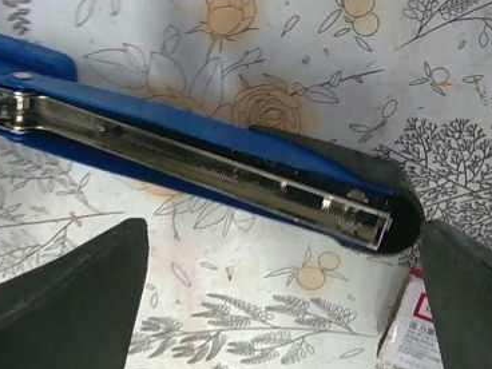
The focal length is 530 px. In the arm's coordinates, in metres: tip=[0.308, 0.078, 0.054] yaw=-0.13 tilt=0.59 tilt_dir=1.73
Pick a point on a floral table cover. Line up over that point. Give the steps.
Floral table cover: pixel (477, 14)
Going straight down, the gripper lands at: (296, 203)
Gap right in the picture ≈ 0.054 m
Gap up in the picture ≈ 0.058 m
Picture right, in the arm's axes = (cos(yaw), sin(yaw)) = (cos(-0.13), sin(-0.13)) = (0.992, -0.130)
Picture up, in the arm's axes = (-sin(yaw), cos(yaw)) = (0.130, 0.992)
Move = gap right × picture right + gap up × picture up = 0.054 × (0.992, -0.130) + 0.058 × (0.130, 0.992) = (0.061, 0.051) m
New position = tip + move = (0.308, 0.078) + (0.061, 0.051) = (0.369, 0.129) m
Length of the move = √(0.061² + 0.051²) = 0.080 m
Lined up before moving (within 0.02 m)? 0.080 ≥ 0.02, so no
